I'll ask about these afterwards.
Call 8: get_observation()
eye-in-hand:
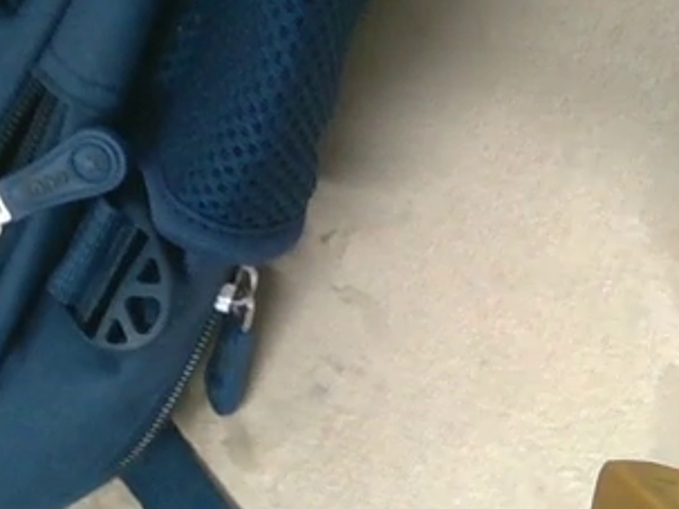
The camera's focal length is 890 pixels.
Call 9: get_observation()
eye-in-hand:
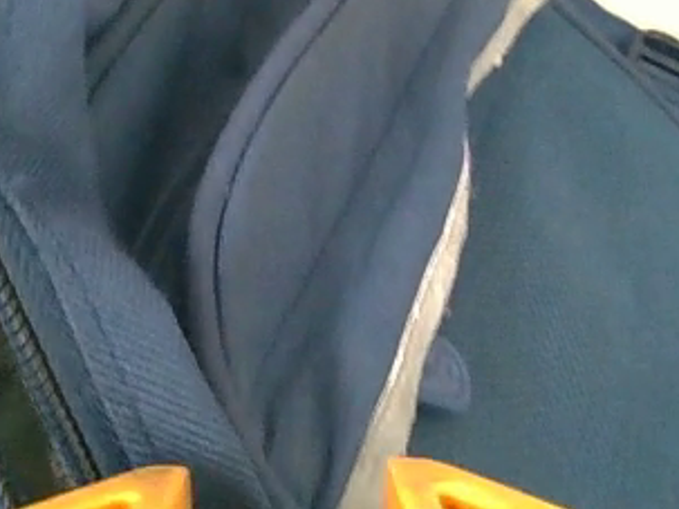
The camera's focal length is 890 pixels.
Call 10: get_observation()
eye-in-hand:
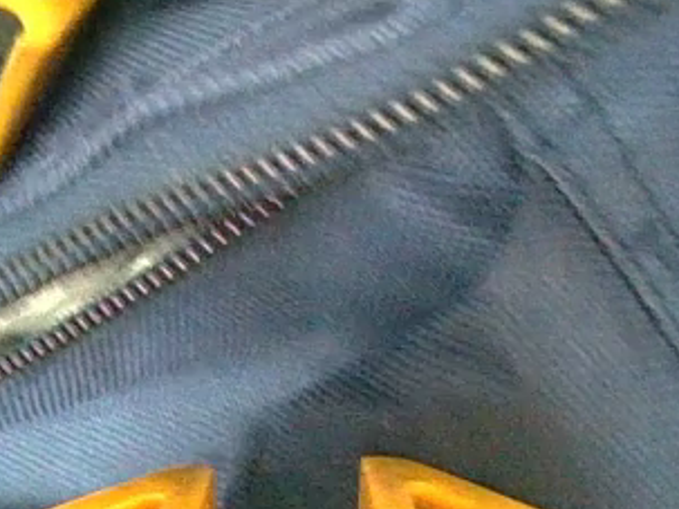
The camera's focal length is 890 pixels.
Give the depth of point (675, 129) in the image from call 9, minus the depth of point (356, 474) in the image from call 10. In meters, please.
0.197 m
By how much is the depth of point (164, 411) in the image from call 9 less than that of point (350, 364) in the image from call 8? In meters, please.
0.105 m
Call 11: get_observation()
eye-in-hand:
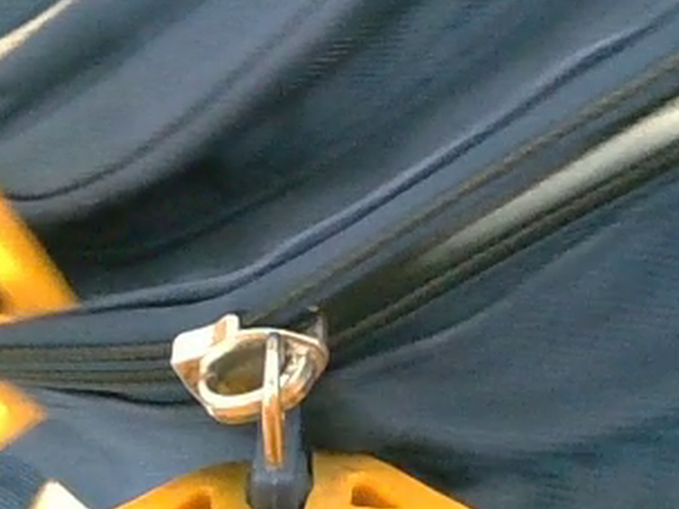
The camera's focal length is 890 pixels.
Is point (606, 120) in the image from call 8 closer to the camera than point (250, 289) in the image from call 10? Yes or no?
no
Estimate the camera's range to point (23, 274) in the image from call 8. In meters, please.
around 0.192 m
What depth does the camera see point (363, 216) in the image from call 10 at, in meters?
around 0.101 m
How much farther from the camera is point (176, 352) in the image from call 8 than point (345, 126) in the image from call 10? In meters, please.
0.101 m
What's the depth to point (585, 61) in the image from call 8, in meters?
around 0.176 m
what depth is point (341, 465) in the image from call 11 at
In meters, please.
around 0.093 m
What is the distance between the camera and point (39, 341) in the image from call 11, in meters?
around 0.103 m
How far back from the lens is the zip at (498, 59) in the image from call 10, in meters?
around 0.091 m
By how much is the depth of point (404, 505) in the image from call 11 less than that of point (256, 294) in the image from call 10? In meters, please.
0.024 m
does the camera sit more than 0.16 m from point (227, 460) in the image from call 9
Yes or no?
no
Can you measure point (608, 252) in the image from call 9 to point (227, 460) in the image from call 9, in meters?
around 0.208 m
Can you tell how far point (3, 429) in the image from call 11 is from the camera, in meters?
around 0.106 m
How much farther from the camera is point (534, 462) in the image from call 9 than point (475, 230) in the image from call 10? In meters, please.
0.142 m
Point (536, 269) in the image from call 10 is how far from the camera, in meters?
around 0.100 m
